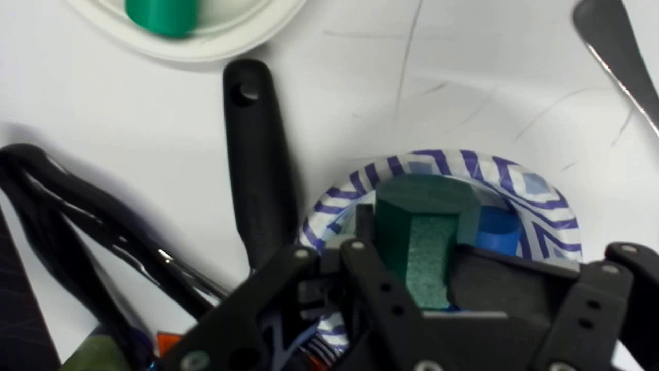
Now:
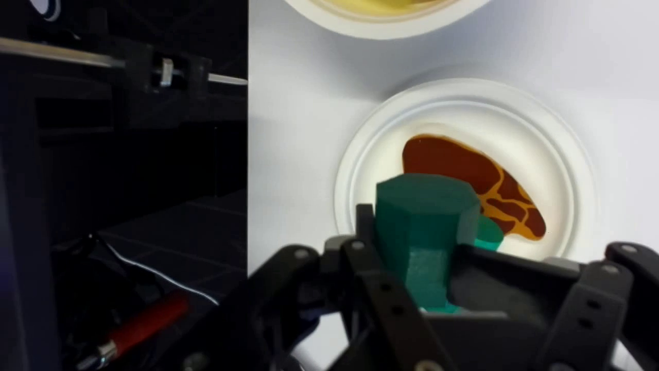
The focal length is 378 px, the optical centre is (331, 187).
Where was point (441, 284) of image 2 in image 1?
moved
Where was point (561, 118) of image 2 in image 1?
out of view
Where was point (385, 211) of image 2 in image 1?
moved
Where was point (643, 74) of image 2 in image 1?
out of view
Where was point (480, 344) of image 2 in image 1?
on the gripper
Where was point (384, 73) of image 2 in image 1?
out of view
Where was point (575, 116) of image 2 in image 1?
out of view
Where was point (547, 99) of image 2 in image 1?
out of view
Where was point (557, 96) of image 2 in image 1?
out of view
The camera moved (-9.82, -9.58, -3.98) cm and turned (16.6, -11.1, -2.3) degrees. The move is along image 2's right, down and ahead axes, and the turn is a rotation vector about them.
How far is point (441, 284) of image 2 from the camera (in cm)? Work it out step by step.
Same point in image 1: it moved, so can't triangulate
Estimated depth ≈ 13.0 cm
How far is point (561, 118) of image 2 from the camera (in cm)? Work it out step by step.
Same point in image 1: out of view, so can't triangulate
Estimated depth ≈ 22.0 cm
